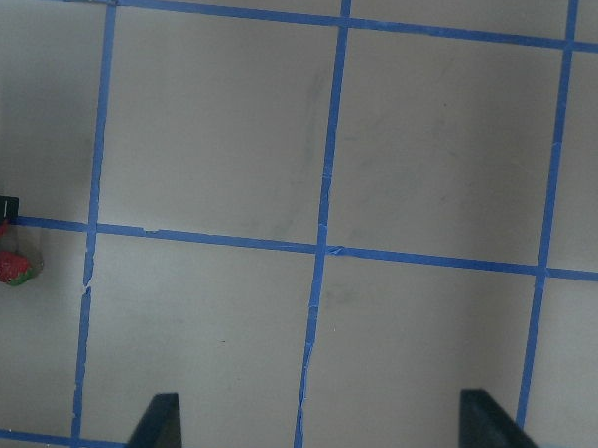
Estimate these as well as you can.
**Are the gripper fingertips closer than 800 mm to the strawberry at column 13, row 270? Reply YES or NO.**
YES.

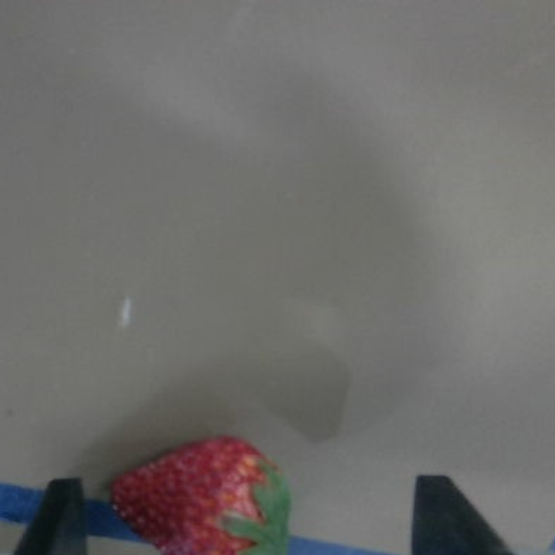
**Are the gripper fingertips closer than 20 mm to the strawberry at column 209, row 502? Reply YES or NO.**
NO.

